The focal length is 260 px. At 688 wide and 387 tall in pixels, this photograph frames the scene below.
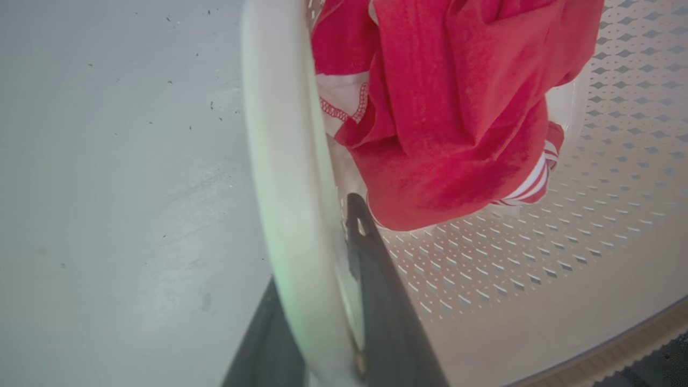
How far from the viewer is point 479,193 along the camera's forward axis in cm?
16.4

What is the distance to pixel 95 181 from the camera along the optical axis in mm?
195

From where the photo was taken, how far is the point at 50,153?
0.181m

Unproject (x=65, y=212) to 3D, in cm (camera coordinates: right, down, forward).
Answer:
(-22.1, 2.1, 19.8)

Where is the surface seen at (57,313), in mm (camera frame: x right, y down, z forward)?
(-262, 117, 222)

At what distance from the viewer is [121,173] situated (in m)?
0.197

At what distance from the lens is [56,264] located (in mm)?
209

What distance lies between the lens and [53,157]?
0.599ft

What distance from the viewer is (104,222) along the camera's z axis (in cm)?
20.6

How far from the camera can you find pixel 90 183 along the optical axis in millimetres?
195

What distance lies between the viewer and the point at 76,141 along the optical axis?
18.3 cm
